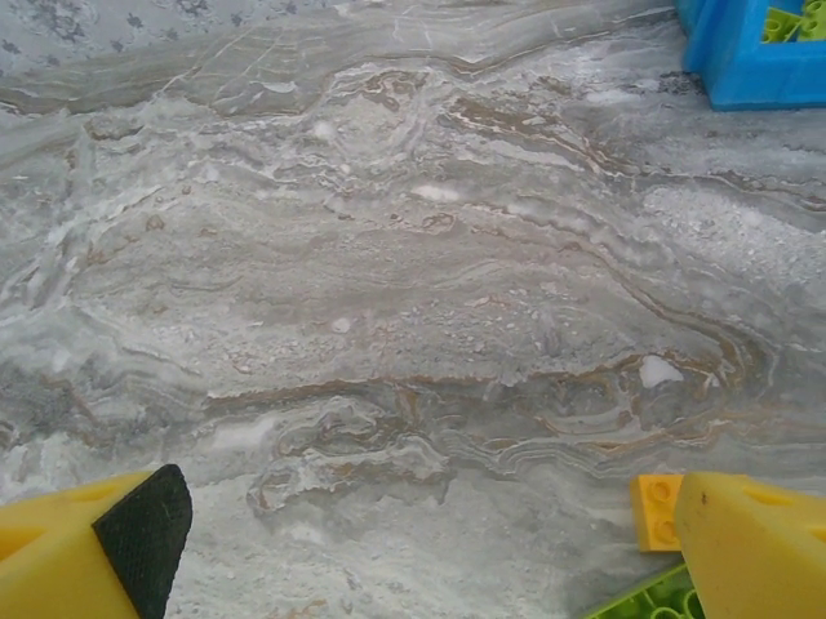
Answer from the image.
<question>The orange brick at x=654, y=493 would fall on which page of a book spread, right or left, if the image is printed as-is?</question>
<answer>right</answer>
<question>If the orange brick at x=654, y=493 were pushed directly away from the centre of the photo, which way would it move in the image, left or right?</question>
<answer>right</answer>
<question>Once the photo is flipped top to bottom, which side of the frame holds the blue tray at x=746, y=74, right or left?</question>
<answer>right</answer>
